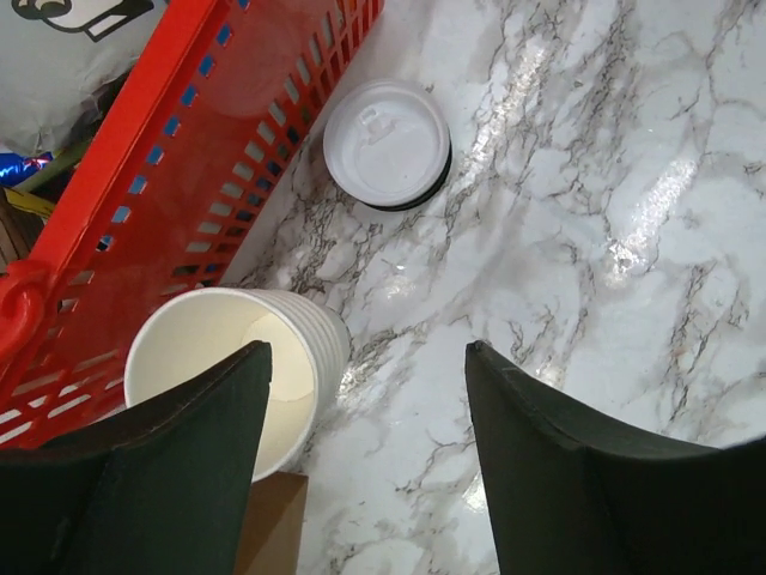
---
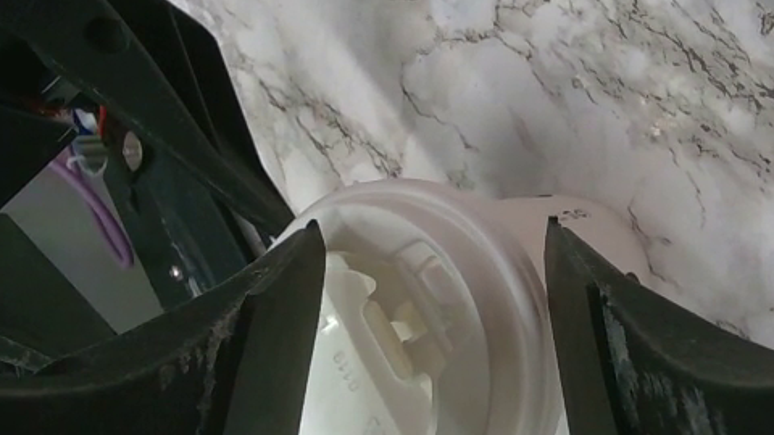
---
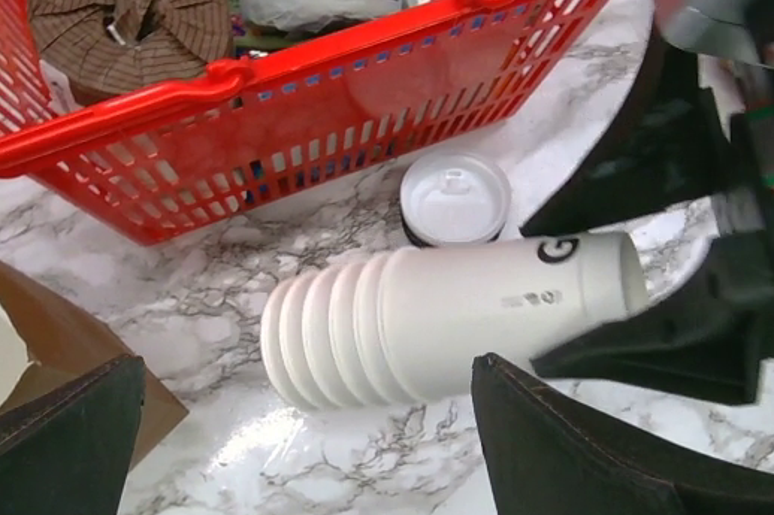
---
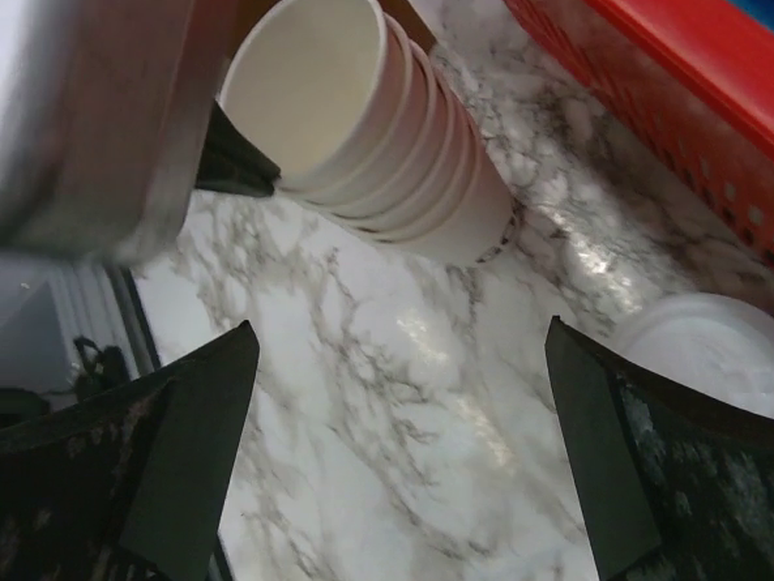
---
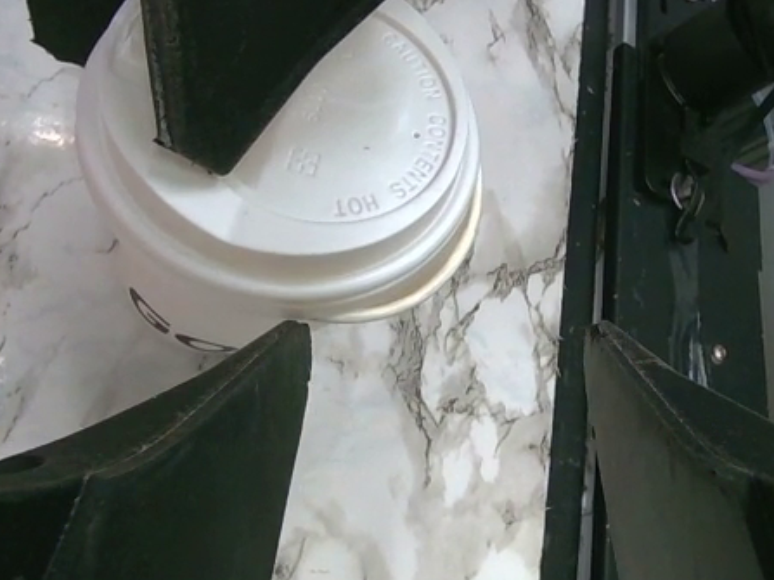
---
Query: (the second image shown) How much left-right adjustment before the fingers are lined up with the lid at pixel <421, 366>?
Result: Probably 0.1 in to the left.
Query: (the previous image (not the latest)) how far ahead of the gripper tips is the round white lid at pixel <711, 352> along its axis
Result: 2.1 in in the pointing direction.
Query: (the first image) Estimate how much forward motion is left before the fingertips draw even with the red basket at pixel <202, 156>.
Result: 5.3 in along the approach axis.
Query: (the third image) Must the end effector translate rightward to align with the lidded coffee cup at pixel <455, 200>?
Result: Yes
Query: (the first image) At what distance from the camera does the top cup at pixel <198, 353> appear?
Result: It's 10.3 in away.
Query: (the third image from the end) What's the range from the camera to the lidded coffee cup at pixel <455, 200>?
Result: It's 20.0 in away.
